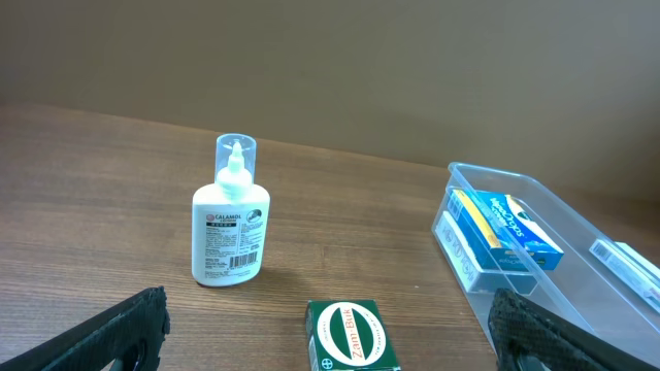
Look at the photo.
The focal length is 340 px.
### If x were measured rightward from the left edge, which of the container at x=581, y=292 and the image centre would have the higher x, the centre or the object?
the object

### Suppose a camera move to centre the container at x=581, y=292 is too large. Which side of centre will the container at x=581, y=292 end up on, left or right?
left

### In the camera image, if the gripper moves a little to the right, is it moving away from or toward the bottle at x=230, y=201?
away from

